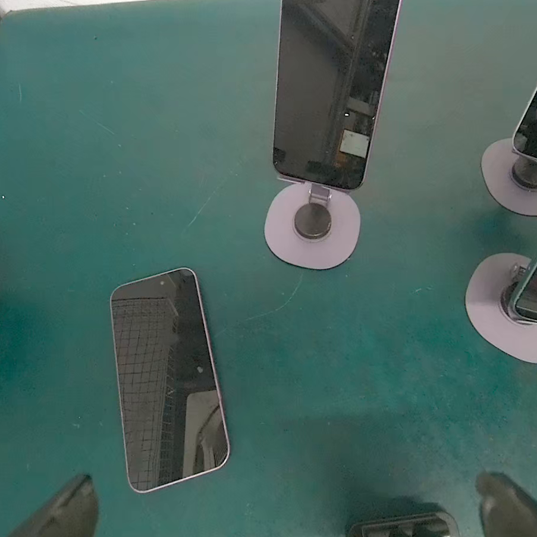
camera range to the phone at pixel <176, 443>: 27.6 centimeters
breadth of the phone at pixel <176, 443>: 7.1 centimeters
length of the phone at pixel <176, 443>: 14.8 centimeters
